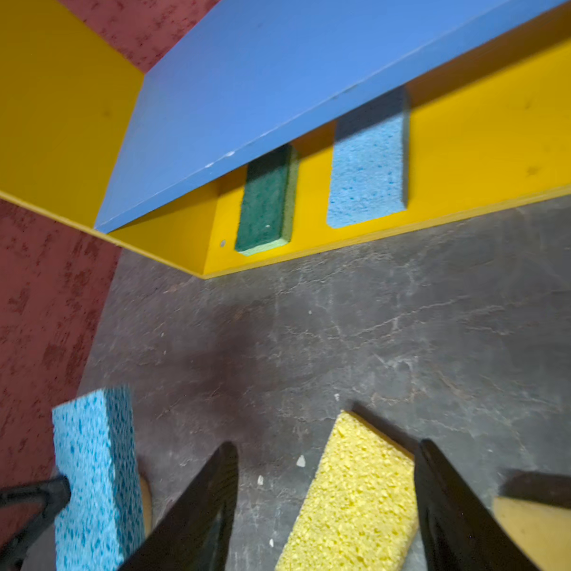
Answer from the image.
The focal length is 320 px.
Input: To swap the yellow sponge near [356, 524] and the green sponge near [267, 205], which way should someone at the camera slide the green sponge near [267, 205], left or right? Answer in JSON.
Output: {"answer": "right"}
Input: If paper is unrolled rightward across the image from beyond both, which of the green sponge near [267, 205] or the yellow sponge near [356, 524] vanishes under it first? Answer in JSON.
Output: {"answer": "the green sponge"}
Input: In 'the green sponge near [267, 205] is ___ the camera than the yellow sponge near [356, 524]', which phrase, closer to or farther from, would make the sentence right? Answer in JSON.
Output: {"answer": "farther from"}
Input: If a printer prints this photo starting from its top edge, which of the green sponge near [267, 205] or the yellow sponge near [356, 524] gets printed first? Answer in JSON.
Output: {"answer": "the green sponge"}
